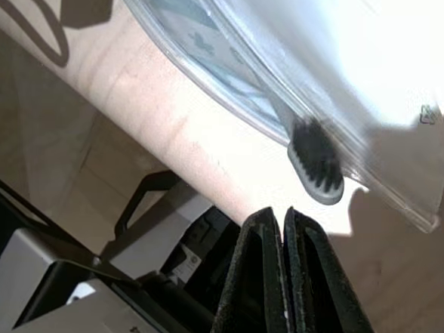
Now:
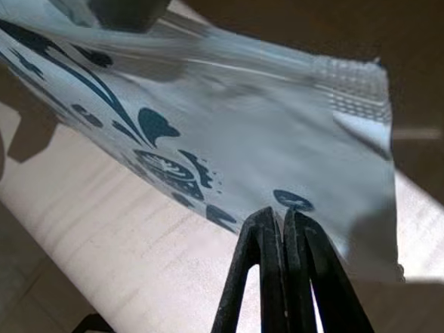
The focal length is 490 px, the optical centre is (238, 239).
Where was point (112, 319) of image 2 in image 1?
[165, 153]
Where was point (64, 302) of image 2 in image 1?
[120, 173]
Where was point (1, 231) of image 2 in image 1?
[45, 106]
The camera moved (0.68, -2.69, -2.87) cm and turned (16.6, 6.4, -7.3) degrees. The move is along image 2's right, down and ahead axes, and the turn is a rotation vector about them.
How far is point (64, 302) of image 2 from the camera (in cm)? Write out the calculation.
Same point in image 1: (120, 173)
Lens distortion: small
With the camera's turn undone = (120, 173) rotated by (-16.6, -6.4, 7.3) degrees = (61, 297)
Disparity in y = 297 - 302 = -5 px, too small to triangulate
Depth: about 126.4 cm
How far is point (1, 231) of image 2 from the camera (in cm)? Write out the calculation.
Same point in image 1: (45, 106)
Lens distortion: small
With the camera's turn undone = (45, 106) rotated by (-16.6, -6.4, 7.3) degrees = (-2, 221)
Disparity in y = 221 - 231 = -10 px
Pixels from centre = 221 - 239 = -18 px
Depth = (focal length * move down - pixels from centre * move ahead) / disparity = (490 * (-2.69) - (-18) * (-2.87)) / (-10) = (-1318.1 - 51.66) / (-10) = -1369.76 / (-10) = 137.0 cm
